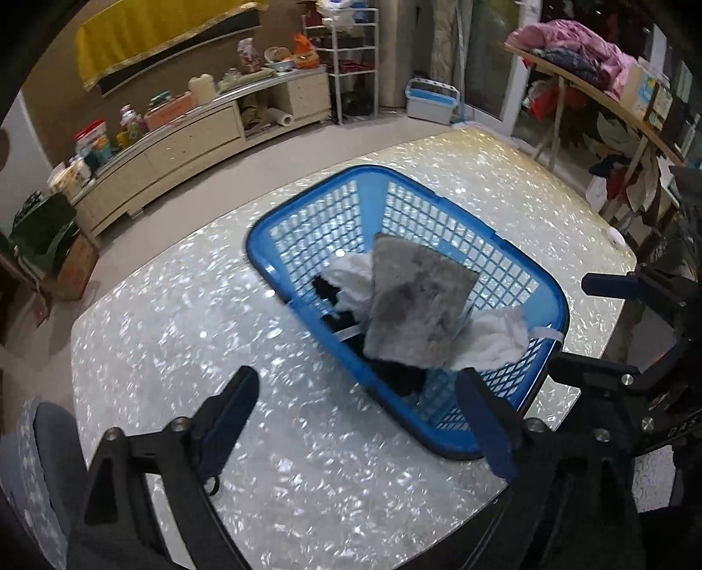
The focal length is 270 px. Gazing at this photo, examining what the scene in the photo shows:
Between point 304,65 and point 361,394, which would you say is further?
point 304,65

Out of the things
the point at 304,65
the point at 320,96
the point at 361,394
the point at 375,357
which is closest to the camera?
the point at 375,357

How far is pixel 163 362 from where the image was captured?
0.974ft

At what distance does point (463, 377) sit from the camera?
0.100m

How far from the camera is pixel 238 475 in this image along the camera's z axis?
22.8 cm

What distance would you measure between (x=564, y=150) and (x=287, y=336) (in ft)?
8.101

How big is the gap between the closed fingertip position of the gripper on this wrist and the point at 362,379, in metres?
0.036

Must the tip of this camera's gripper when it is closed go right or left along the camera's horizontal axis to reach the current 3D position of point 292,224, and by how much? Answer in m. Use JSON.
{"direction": "left", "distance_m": 0.062}

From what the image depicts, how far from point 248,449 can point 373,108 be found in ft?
6.511

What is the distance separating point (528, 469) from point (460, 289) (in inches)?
6.46

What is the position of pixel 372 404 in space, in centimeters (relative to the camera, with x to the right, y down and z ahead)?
(1.9, 11.9, 27.3)

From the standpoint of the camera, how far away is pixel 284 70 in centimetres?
112.2

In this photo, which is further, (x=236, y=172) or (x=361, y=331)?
(x=236, y=172)

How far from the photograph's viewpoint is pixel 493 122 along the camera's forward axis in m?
1.508

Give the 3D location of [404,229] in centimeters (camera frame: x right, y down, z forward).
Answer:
(5.9, -7.7, 31.0)

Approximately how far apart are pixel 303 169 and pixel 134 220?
3.450ft

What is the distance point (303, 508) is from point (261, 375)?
0.532ft

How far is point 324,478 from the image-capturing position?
232 millimetres

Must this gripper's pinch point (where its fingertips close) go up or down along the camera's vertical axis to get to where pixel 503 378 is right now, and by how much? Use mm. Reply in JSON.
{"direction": "down", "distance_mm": 39}

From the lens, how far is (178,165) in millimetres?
1124

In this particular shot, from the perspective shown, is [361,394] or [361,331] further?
[361,394]

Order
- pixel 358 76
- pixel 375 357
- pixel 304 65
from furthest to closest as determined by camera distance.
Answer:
pixel 358 76, pixel 304 65, pixel 375 357

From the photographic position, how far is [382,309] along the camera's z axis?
0.200 meters

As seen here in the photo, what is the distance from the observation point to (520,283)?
0.732ft

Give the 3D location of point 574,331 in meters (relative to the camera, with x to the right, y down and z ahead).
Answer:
(0.332, 0.057, 0.304)

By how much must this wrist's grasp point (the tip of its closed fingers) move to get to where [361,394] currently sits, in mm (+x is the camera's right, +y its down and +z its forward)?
(7, 75, 149)

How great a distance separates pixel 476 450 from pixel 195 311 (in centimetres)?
37.4
